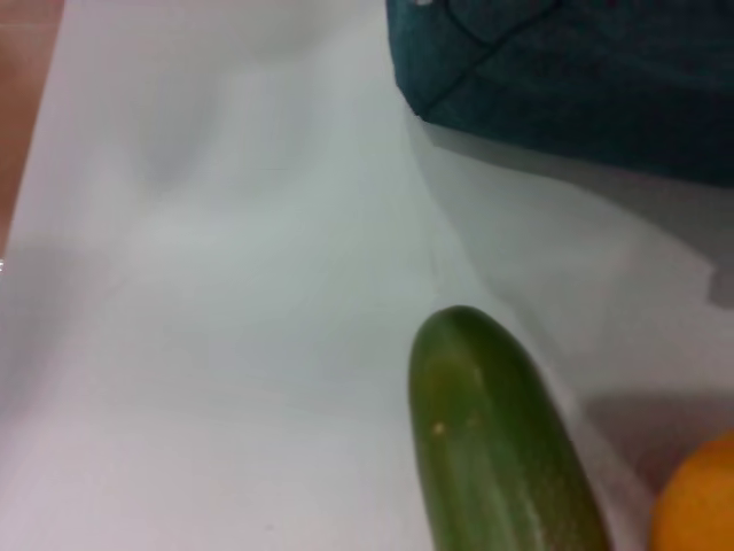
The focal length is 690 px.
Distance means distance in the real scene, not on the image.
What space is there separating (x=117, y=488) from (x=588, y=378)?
0.543 ft

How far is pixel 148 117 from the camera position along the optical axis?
11.08 inches

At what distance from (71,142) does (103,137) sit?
0.042ft

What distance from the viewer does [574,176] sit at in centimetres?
25.8

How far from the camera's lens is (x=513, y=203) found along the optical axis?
0.257 m

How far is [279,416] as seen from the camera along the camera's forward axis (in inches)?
9.52

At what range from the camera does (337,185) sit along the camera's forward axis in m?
0.264

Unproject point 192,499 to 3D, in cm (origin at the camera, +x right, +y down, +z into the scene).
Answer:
(-6.2, 7.6, 23.9)

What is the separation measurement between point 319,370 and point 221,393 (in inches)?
1.41

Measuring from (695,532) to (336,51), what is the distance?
210 millimetres

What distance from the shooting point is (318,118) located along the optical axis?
273 mm

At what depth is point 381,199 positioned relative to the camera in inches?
10.28

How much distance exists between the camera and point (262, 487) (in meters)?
0.237

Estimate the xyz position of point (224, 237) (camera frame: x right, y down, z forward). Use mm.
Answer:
(-57, -15, 263)

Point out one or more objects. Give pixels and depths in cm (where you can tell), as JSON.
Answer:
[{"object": "cucumber", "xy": [493, 448]}, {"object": "pear", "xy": [700, 498], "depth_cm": 18.0}, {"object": "bag", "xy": [574, 69]}]
